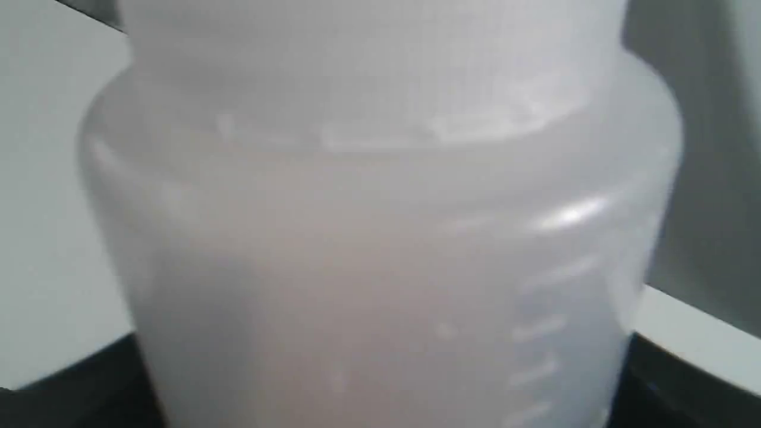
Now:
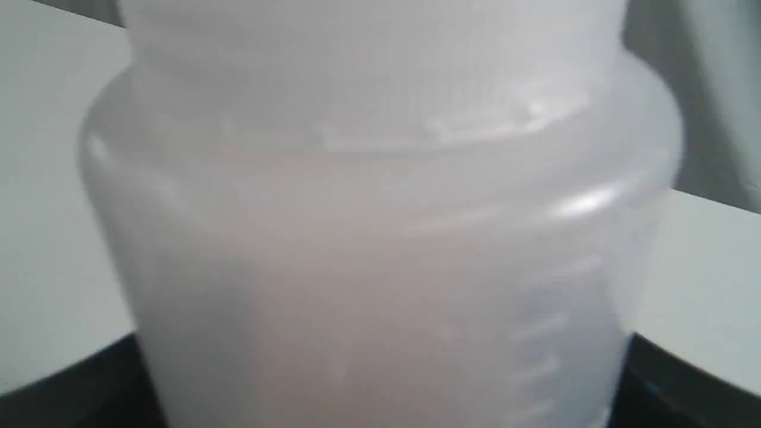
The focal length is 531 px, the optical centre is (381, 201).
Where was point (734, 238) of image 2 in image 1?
[723, 354]
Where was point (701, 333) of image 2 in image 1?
out of view
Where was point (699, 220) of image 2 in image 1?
[695, 332]
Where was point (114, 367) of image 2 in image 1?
on the gripper
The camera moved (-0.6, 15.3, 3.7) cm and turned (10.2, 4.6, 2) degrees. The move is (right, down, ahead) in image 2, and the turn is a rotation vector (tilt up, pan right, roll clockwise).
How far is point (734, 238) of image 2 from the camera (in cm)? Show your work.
In image 1: (723, 354)
Lens distortion: small
Without the rotation = (723, 354) rotated by (-10.2, -4.6, -2) degrees = (692, 441)
Disparity in y = 441 - 238 = 203 px
Pixels from centre = 441 - 201 = 240 px
Depth = (focal length × move down - pixels from centre × move ahead) / disparity = (531 × 15.3 - 240 × 3.7) / 203 = (8124.3 - 888) / 203 = 7236.3 / 203 = 35.6 cm
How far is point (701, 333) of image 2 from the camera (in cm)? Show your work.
In image 1: out of view, so can't triangulate
Depth by eye ≈ 27.4 cm
